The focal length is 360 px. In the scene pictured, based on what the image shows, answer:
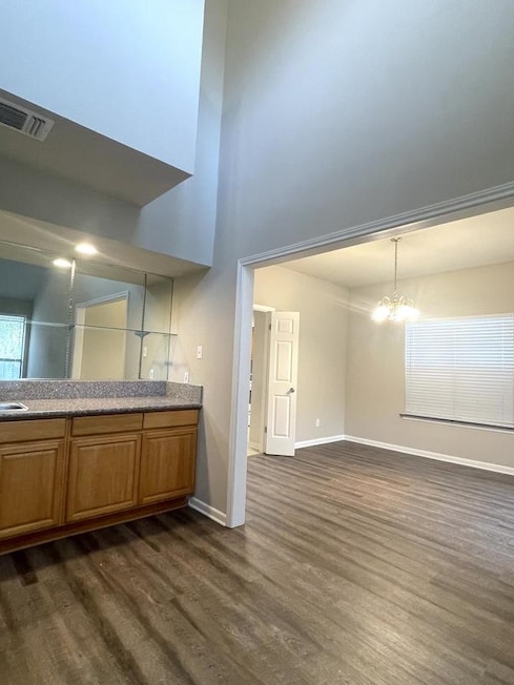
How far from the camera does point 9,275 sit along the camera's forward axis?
2967mm

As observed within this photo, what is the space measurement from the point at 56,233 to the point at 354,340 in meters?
5.02

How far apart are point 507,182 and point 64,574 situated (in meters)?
3.19

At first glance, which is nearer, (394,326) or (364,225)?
(364,225)

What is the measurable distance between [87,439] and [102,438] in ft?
0.35

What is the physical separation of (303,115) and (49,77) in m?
1.67

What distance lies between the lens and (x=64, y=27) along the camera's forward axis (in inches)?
74.1

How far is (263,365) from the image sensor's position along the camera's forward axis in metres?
5.59

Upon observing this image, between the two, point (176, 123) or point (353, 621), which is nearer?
point (353, 621)

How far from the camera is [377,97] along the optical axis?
7.30 feet

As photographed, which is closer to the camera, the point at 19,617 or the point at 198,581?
the point at 19,617

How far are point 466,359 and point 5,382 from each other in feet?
17.9

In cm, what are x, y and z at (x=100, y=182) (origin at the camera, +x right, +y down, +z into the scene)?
(-110, -113, 256)

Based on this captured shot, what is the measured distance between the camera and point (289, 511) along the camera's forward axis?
322cm

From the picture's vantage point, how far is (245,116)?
10.5ft

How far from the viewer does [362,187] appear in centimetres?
224

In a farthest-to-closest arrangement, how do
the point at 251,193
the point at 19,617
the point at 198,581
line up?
1. the point at 251,193
2. the point at 198,581
3. the point at 19,617

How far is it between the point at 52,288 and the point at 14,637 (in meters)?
2.47

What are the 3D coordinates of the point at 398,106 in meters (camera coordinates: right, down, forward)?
(0.83, -1.37, 2.11)

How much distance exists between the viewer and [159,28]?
88.4 inches

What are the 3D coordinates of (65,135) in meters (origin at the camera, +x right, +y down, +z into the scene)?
(-1.07, -1.17, 2.05)

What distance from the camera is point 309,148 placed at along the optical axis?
102 inches

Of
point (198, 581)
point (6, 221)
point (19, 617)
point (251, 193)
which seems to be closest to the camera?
point (19, 617)
